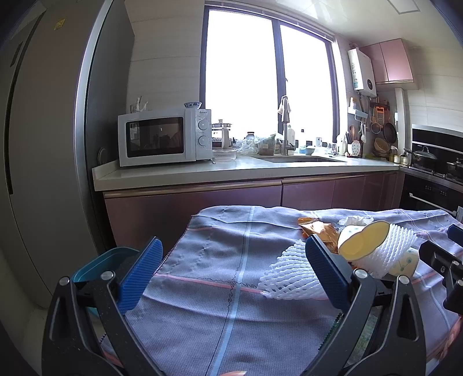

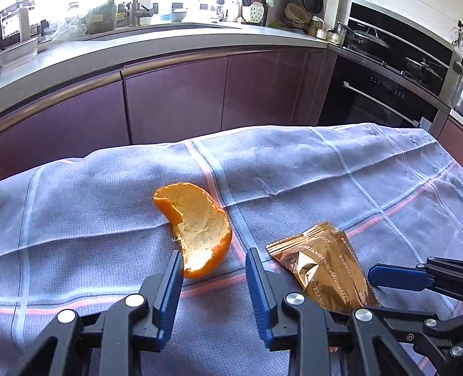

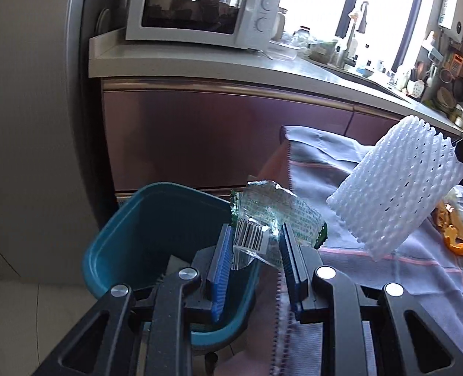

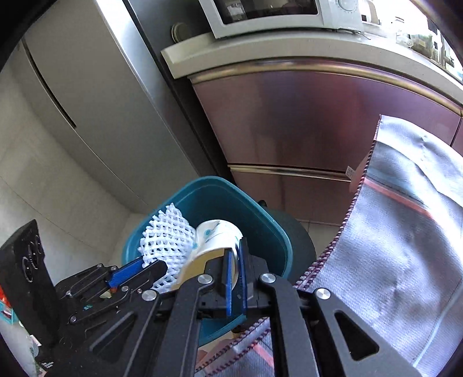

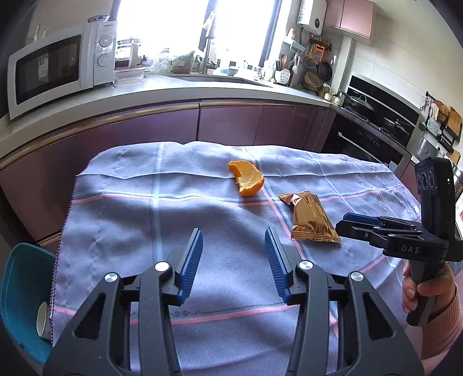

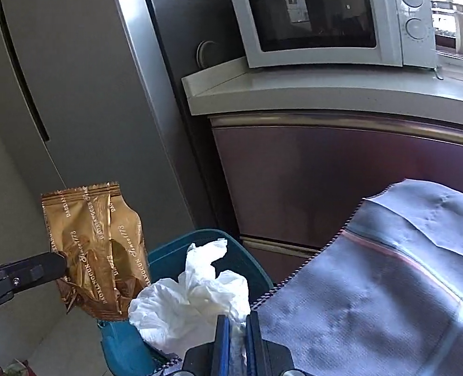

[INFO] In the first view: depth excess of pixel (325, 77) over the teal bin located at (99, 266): 118cm
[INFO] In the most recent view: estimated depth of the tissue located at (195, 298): 13cm
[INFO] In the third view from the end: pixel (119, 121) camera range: 39cm
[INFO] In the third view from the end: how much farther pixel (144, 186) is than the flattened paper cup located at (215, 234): 60cm
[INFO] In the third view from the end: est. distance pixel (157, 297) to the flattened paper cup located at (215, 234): 8cm
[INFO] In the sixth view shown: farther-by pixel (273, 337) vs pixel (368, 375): 4cm
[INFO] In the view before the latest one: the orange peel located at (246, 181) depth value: 26cm
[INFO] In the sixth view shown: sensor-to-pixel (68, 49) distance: 53cm
